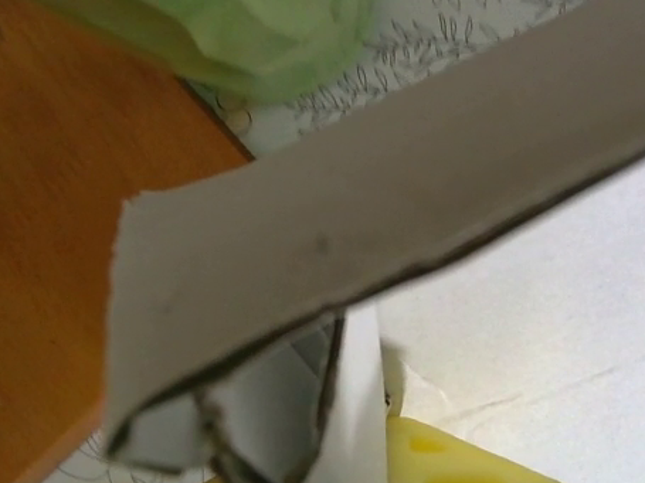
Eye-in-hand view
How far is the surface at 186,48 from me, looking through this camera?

I'd say 10.9 centimetres.

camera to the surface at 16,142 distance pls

Depth: 16.0 centimetres.

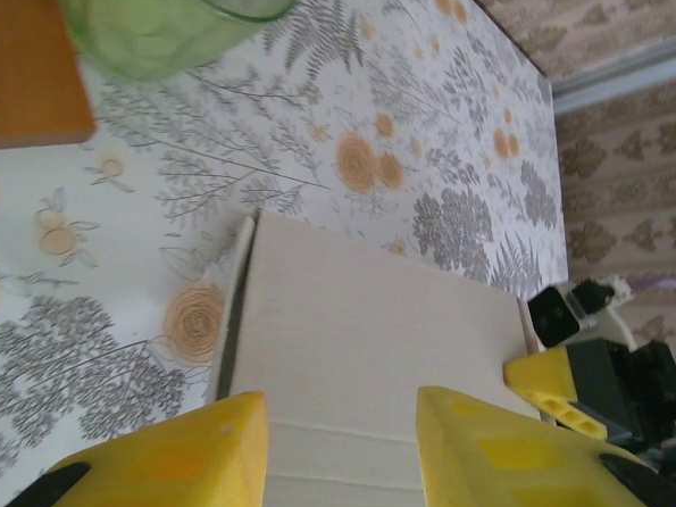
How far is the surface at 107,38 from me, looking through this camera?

I'd say 18.1 centimetres.

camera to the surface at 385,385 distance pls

Depth: 22.2 centimetres.

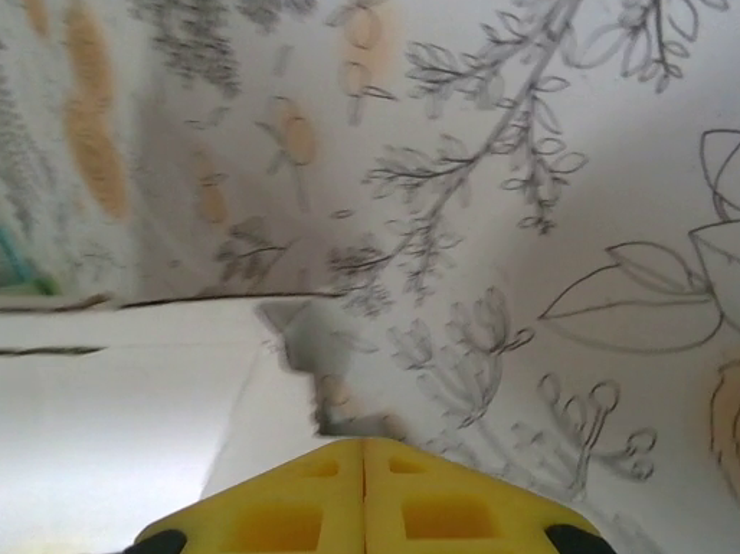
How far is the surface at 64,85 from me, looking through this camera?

I'd say 19.2 centimetres.

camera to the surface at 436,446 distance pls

Depth: 12.6 centimetres.

